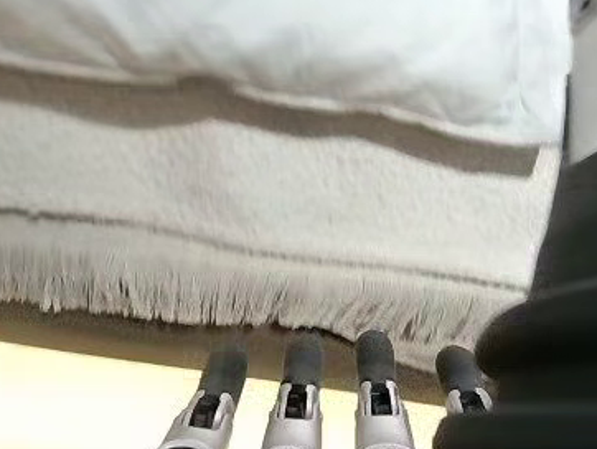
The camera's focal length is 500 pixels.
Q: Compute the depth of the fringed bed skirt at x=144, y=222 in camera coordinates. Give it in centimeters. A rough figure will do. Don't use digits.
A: thirty-six centimetres
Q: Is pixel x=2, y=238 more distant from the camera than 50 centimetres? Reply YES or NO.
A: NO
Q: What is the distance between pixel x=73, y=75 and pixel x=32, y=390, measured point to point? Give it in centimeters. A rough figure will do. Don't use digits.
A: thirty-one centimetres
